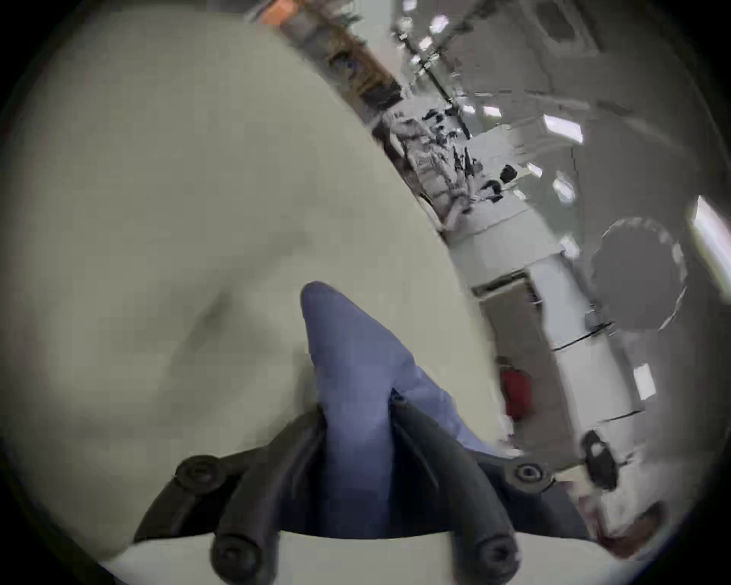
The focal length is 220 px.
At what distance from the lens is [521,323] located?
1041 millimetres

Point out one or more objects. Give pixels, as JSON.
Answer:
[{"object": "shirt", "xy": [344, 357]}]

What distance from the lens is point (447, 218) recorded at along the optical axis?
2.507m

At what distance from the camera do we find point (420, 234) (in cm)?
73.8

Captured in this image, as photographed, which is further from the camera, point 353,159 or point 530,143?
point 530,143

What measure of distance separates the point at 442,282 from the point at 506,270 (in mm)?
2482

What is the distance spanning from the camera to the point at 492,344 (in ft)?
3.622

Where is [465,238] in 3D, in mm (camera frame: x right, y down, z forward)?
(1654, -914, 3310)

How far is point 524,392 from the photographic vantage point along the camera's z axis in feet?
2.440

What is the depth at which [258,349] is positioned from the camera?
0.140m

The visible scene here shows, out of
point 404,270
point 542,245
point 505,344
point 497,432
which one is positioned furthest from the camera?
point 542,245

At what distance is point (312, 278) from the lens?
0.701ft

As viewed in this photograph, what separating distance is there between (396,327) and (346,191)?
0.851ft

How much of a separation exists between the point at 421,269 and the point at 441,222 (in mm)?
2369

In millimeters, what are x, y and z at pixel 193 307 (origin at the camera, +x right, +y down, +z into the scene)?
(-110, 9, 111)

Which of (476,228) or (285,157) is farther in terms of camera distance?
(476,228)

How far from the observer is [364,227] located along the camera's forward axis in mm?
366

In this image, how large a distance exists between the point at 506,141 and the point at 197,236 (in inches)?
259.18
